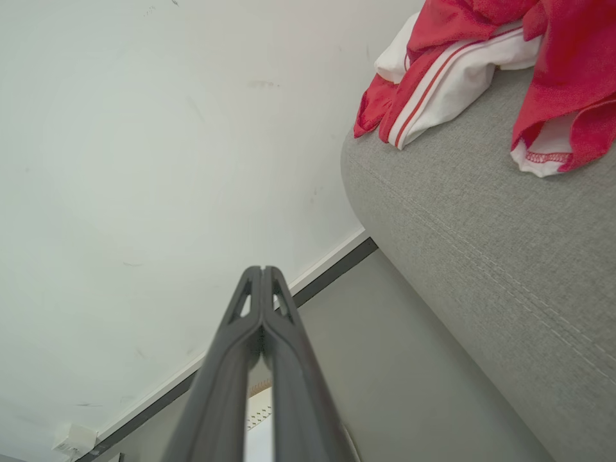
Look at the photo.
As for the point at <372, 135> and the point at <378, 349>, the farther away is the point at <378, 349>.
The distance separating the point at <568, 376> and the point at <286, 200> is roughly 0.51 m.
Straight-line distance, the point at <372, 135> to the point at <276, 220>: 0.30 m.
